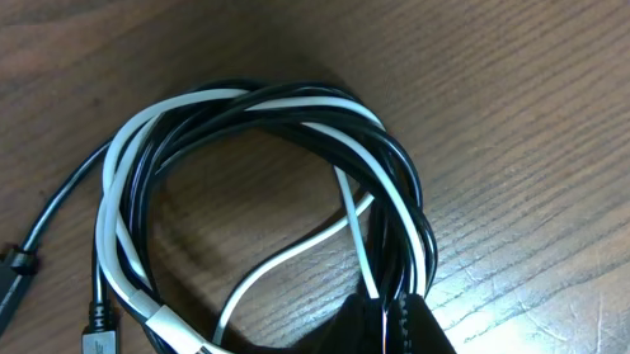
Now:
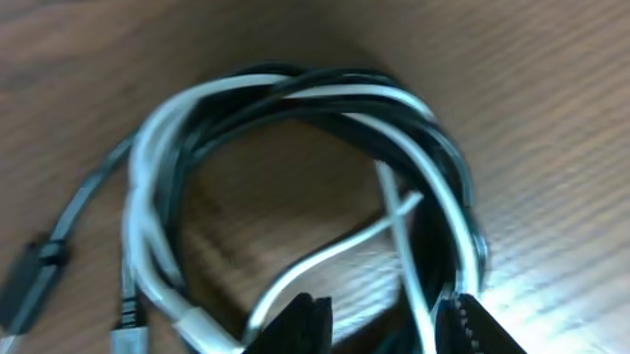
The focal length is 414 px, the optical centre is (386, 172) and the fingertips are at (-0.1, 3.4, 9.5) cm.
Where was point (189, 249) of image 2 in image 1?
[158, 254]
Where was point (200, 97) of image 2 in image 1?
[165, 110]
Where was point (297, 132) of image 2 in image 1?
[259, 141]
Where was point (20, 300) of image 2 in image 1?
out of view
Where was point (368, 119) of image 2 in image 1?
[324, 128]
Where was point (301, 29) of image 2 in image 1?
[262, 45]
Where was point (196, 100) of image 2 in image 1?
[161, 114]
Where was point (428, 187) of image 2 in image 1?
[380, 190]
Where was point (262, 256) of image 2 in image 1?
[228, 258]
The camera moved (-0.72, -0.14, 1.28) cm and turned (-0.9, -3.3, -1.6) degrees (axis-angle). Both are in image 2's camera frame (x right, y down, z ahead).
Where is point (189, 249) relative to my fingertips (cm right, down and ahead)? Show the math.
Same point in image 1: (158, 254)
Lens distortion: small
Corrected for the turn = (158, 254) rotated by (0.9, 3.3, 1.6) degrees = (187, 239)
Shift in y = 239 − 249 = -10 px
Pixels from centre = 239 − 172 = 67 px
Depth = (focal length × move down − pixels from centre × move ahead) ÷ shift = (414 × (-0.14) − 67 × 1.28) ÷ (-10) = (-57.96 − 85.76) ÷ (-10) = -143.72 ÷ (-10) = 14.4 cm
Right of the camera = (x − centre x) × depth ÷ focal length = (189 − 386) × 14.4 ÷ 414 = -6.9 cm
Down from the camera = (y − centre y) × depth ÷ focal length = (249 − 172) × 14.4 ÷ 414 = 2.7 cm
Offset = (right, down, depth) − fingertips = (-6.9, 2.7, 14.4) − (-0.1, 3.4, 9.5) = (-6.8, -0.7, 4.9) cm
Would the fingertips close on that exact spot? no
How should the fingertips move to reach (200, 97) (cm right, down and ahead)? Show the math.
Same point in image 1: (165, 110)
Lens distortion: small
Corrected for the turn = (165, 110) rotated by (0.9, 3.3, 1.6) degrees = (196, 100)
Shift in x = 196 − 200 = -4 px, too small to triangulate
Depth ≈ 12.9 cm
Right of the camera = (x − centre x) × depth ÷ focal length = (200 − 386) × 12.9 ÷ 414 = -5.8 cm
Down from the camera = (y − centre y) × depth ÷ focal length = (97 − 172) × 12.9 ÷ 414 = -2.3 cm
Offset = (right, down, depth) − fingertips = (-5.8, -2.3, 12.9) − (-0.1, 3.4, 9.5) = (-5.7, -5.7, 3.4) cm
Would the fingertips close on that exact spot? no
